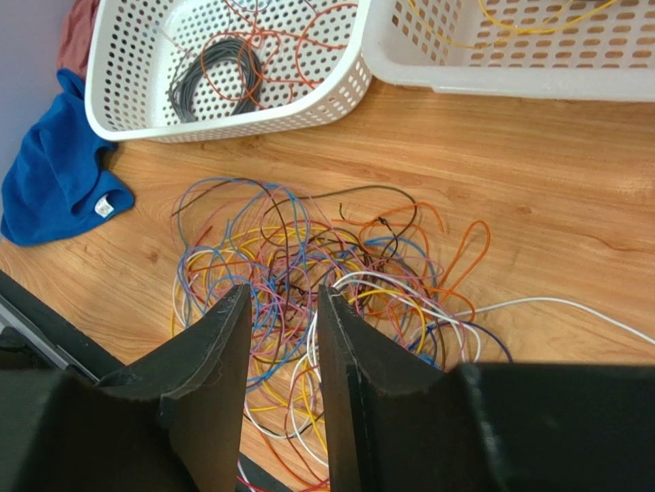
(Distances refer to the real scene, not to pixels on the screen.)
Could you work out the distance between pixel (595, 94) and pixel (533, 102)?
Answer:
11.3 cm.
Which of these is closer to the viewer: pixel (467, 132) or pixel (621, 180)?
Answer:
Pixel (621, 180).
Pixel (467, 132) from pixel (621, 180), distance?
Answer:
11.3 cm.
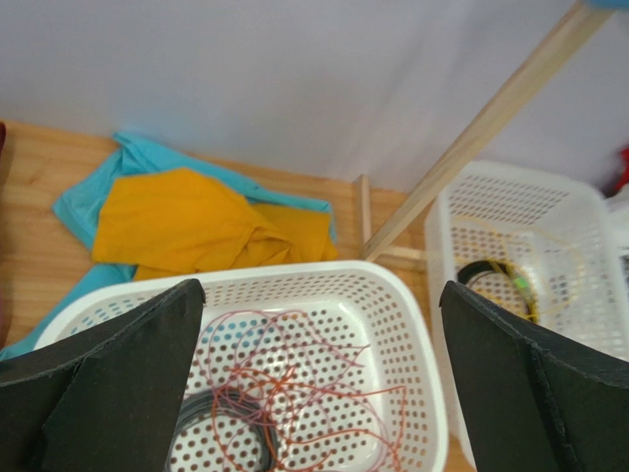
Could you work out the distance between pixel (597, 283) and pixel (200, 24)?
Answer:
57.7 cm.
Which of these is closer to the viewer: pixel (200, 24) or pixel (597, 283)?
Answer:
Pixel (200, 24).
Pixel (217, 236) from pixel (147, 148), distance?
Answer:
17.2 cm.
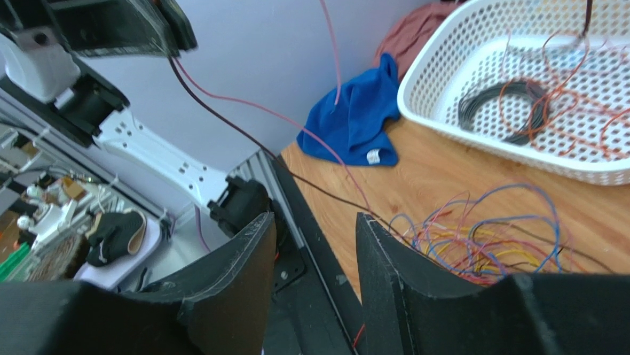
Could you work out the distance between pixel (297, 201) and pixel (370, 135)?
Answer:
18.7 cm.
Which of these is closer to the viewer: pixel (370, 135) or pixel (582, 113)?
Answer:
Pixel (582, 113).
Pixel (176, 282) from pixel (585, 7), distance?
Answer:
58.0 cm.
